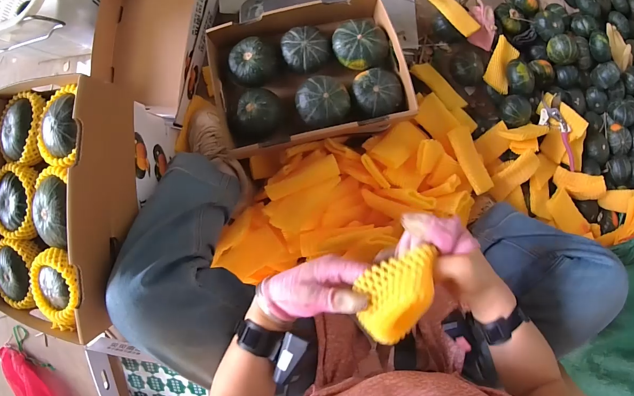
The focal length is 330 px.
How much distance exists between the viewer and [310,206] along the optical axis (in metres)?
0.582

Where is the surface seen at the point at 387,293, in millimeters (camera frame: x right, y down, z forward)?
(66, 88, 290)

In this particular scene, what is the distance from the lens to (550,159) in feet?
2.113

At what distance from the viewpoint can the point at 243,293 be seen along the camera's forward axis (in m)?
0.413

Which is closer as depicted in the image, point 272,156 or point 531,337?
point 531,337

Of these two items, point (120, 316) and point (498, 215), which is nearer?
point (120, 316)

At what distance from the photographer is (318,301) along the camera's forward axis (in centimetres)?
30.6

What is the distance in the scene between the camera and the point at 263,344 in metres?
0.339

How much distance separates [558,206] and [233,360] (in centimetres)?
73.6

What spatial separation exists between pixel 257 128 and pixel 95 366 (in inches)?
29.82

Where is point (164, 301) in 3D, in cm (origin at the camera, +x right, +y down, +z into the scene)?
(-17.2, 11.7, 33.0)

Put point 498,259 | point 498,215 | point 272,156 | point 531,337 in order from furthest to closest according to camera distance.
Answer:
point 272,156 > point 498,215 > point 498,259 > point 531,337

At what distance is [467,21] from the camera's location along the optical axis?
620 mm

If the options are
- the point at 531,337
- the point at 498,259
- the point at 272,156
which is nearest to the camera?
the point at 531,337

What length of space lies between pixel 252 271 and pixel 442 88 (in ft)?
1.827

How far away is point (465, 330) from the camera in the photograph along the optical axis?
346mm

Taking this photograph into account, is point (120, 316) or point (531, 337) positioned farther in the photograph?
point (120, 316)

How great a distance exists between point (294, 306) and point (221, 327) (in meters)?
0.108

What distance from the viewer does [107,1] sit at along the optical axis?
55.9 centimetres

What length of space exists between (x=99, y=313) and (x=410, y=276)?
38.2 centimetres

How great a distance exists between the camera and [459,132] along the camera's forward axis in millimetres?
610

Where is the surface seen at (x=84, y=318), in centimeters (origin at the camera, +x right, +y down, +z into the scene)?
(-29.2, 14.9, 31.4)

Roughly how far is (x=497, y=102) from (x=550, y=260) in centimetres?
42.1
